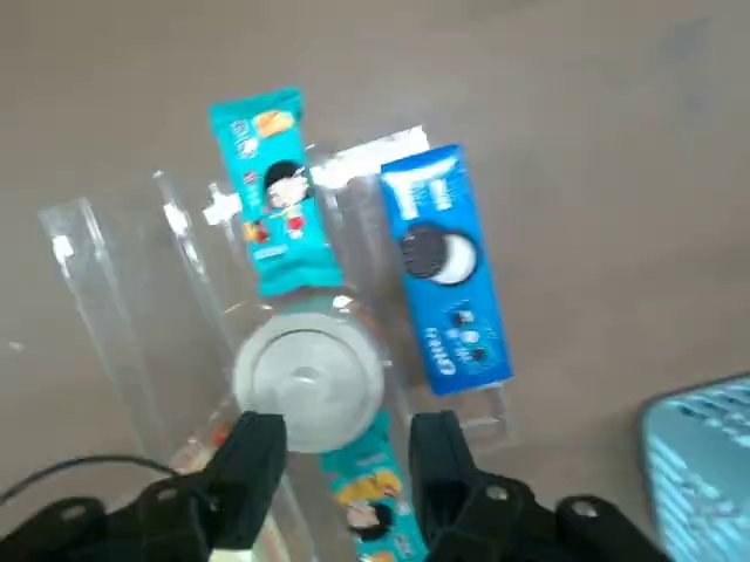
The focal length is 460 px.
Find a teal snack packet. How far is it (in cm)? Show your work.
Position in the image: (256, 129)
Opposite edges: (253, 97), (297, 288)
Size in the image = √((297 − 253)² + (288 − 97)²) = 196 px
Actual size ≈ 11.9 cm
Depth = focal length × actual size / size in the image = 460 × 11.9 / 196 = 27.9 cm
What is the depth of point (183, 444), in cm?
42.7
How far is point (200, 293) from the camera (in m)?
0.408
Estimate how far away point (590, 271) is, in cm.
41.4
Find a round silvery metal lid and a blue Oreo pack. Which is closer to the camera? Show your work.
Round silvery metal lid: at (308, 368), depth ≈ 23.7 cm
Blue Oreo pack: at (430, 207), depth ≈ 31.8 cm
Depths: 23.7 < 31.8
Closer: round silvery metal lid
